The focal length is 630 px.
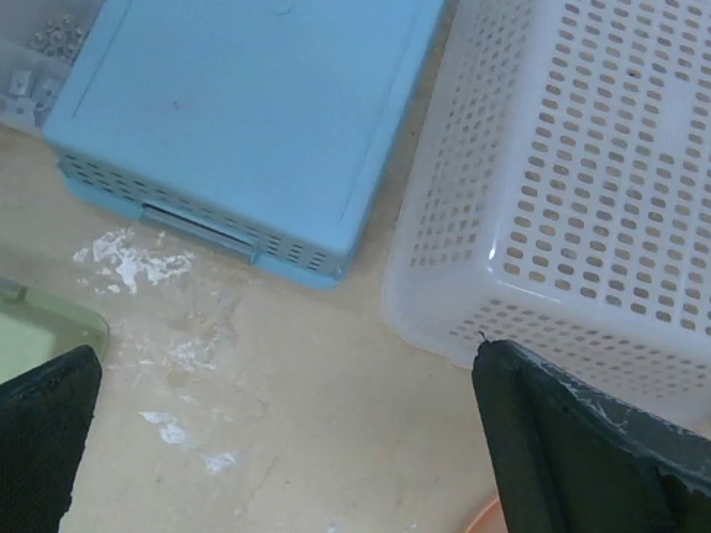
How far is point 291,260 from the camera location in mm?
423

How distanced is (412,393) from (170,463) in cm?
17.0

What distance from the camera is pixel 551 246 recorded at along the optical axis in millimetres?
364

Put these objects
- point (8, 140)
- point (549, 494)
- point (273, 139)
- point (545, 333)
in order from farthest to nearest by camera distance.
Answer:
point (8, 140), point (545, 333), point (273, 139), point (549, 494)

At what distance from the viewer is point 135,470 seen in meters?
0.408

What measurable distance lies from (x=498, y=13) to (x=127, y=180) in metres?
0.274

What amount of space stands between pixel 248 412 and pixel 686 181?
1.032 feet

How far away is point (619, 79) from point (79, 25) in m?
0.347

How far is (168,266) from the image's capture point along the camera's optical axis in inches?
16.87

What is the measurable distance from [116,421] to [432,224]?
0.814 ft

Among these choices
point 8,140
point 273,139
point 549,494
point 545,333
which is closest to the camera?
point 549,494

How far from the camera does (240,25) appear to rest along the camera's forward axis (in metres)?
0.371

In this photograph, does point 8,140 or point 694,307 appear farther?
point 8,140

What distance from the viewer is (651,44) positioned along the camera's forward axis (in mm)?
393

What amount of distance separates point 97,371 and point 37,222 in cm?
32.1

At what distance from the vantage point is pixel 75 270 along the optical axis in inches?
16.49

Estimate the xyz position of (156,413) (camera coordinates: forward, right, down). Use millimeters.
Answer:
(415, -133, 98)

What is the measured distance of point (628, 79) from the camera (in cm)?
38.6

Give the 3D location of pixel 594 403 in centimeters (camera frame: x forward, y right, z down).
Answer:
(10.5, 3.9, 2.3)

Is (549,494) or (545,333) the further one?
(545,333)

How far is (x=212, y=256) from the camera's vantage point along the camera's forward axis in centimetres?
43.4

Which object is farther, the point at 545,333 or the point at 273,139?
the point at 545,333

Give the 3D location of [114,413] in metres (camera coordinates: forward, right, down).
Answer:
(0.411, -0.160, 0.097)
